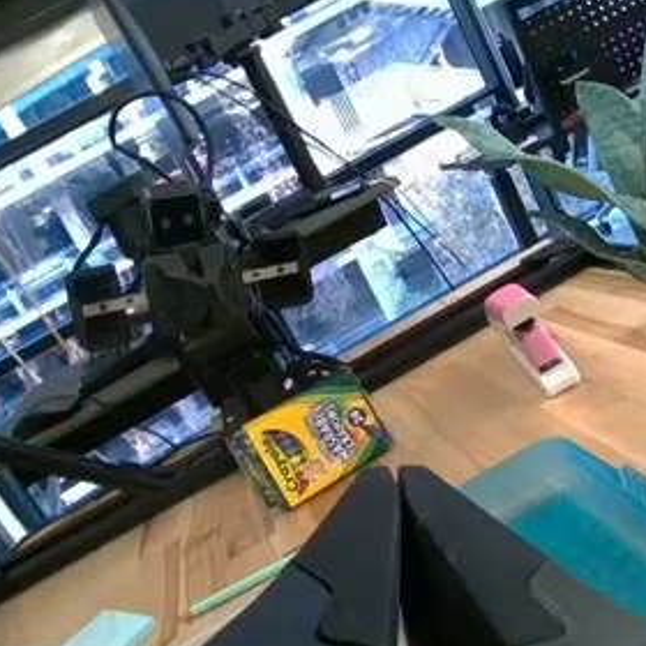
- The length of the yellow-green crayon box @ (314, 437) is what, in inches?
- Approximately 4.8 inches
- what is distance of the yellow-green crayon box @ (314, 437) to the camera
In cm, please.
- Approximately 62.5 centimetres
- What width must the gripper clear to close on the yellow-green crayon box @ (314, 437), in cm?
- Approximately 8.1 centimetres
